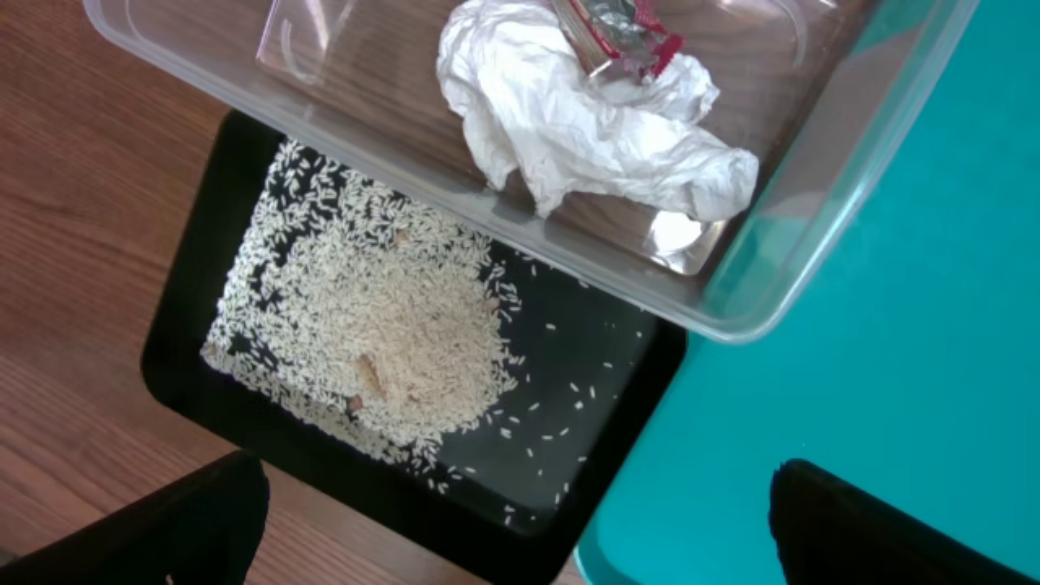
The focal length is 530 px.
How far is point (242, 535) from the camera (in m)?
0.087
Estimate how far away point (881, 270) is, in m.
0.280
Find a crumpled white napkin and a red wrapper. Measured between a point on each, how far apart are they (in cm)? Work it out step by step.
Crumpled white napkin: at (569, 121), depth: about 24.1 cm
Red wrapper: at (628, 28), depth: about 23.4 cm
Difference across the image: about 4.7 cm
Depth difference = 24.1 - 23.4 = 0.7 cm
Distance = sqrt(difference across the image^2 + depth difference^2) = sqrt(4.7^2 + 0.7^2) = 4.8 cm
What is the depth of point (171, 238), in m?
0.336
